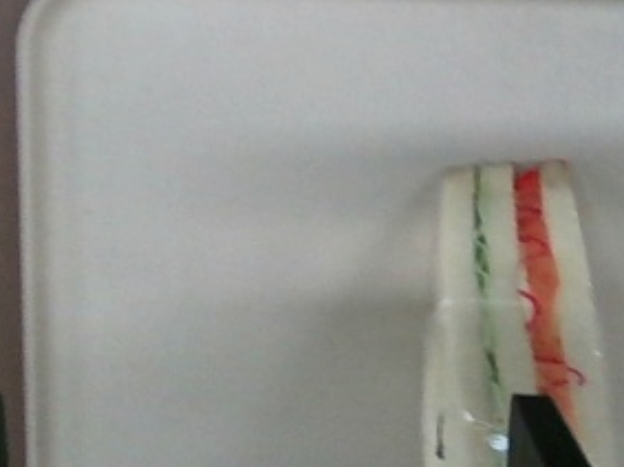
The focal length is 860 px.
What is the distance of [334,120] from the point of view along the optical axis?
0.33m

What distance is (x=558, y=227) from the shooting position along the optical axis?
29.8cm

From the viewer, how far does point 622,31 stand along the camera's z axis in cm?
31.2

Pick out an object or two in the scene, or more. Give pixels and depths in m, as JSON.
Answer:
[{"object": "cream tray", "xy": [190, 254], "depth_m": 0.349}, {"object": "white sandwich", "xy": [523, 320], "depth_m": 0.274}]

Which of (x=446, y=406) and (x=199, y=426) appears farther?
(x=199, y=426)

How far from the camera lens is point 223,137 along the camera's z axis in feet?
1.10

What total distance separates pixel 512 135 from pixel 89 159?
16.7 centimetres

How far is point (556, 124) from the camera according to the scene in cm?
32.3

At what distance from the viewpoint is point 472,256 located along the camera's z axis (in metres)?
0.30

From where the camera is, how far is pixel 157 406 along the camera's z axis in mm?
368

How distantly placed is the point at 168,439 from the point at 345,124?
0.15 m

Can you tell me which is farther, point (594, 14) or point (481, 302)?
point (594, 14)

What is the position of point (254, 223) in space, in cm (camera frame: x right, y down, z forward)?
(-2.3, -0.5, 34.3)

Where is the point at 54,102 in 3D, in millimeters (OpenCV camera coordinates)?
(-102, -52, 336)

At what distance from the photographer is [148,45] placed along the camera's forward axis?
12.89 inches

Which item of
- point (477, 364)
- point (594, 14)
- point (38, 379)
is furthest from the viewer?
point (38, 379)

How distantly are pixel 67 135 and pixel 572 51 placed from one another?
0.20m

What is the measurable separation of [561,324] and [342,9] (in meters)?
0.14
